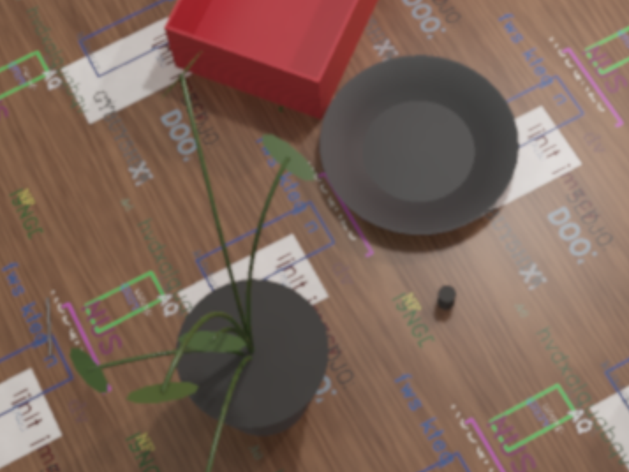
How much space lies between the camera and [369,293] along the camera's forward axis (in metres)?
1.282

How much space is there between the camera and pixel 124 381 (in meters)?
1.261

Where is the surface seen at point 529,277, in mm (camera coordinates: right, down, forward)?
(208, 40, 1281)

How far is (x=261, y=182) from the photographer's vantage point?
1.331m

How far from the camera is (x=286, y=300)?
3.794 ft

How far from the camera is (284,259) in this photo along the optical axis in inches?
51.14

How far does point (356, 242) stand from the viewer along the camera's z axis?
1302mm

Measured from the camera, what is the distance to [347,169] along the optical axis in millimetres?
1318

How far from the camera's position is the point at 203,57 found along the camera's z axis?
1.332m

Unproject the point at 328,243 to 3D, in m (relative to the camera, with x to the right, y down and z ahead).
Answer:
(0.014, 0.008, 1.303)

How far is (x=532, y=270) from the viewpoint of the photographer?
4.212ft

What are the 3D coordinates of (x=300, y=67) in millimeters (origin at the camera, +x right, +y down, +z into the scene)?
(-15, -176, 1373)
